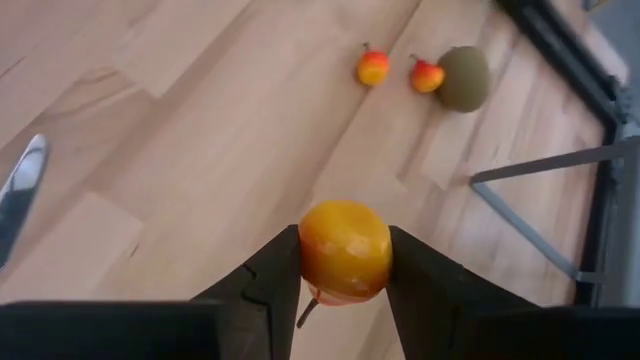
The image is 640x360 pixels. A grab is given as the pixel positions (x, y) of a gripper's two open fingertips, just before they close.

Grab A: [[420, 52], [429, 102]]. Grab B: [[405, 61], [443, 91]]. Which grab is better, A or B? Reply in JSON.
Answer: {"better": "A", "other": "finger_hits_object"}

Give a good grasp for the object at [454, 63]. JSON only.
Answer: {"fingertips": [[446, 47], [453, 118]]}

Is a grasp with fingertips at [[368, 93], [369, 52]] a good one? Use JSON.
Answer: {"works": true}

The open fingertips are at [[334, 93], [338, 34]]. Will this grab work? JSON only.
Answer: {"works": false, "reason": "misses"}

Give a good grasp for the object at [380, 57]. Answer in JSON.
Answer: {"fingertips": [[345, 62], [388, 81]]}

